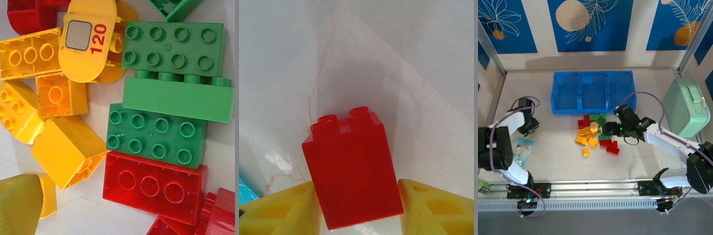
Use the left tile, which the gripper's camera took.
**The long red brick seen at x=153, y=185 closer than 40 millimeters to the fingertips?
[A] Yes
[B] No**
B

